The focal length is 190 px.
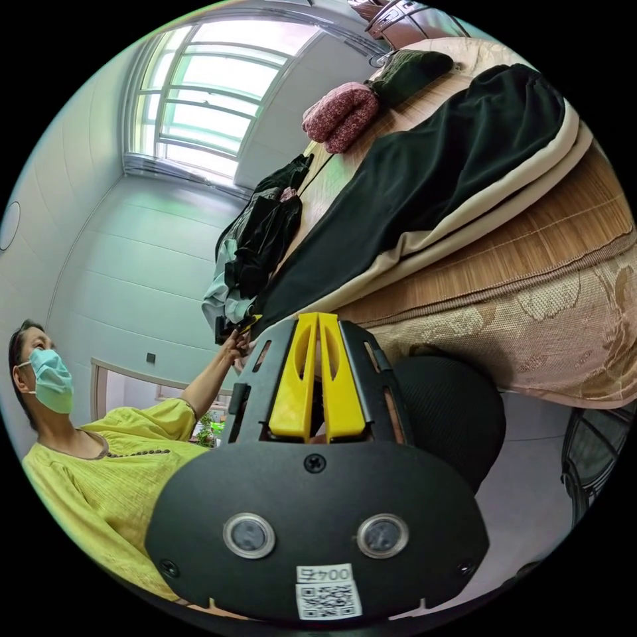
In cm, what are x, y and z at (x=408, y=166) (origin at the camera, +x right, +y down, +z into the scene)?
(15.2, -27.0, 22.8)

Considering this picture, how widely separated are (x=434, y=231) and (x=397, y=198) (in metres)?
0.122

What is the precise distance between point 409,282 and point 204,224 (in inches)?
134.67

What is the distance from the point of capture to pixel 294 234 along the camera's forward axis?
2.578 feet

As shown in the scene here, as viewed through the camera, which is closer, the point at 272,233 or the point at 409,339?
the point at 409,339

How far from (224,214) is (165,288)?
1625 millimetres

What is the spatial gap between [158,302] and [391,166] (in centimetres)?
290.8

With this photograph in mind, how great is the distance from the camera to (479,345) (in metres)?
0.150

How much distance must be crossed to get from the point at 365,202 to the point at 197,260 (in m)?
2.897

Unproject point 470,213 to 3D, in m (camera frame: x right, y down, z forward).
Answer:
(0.150, -0.110, 0.128)

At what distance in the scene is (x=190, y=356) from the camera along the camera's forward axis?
212.9 centimetres

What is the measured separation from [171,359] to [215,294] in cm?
177.9

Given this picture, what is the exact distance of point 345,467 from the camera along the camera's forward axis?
4.4 cm

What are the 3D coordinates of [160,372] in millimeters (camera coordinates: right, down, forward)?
(-2104, 637, 1862)

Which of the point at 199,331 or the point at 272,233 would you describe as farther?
the point at 199,331

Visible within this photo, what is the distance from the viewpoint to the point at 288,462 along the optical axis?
4.6 cm

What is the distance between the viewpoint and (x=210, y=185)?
2.376 metres

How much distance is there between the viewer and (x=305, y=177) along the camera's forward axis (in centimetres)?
93.8

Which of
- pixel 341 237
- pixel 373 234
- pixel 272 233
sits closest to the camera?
pixel 373 234

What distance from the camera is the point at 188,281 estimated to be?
224.9 cm

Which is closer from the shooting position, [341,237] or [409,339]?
[409,339]

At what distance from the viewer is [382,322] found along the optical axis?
0.824 feet

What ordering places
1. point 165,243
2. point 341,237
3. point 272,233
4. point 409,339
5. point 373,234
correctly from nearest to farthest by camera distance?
point 409,339
point 373,234
point 341,237
point 272,233
point 165,243
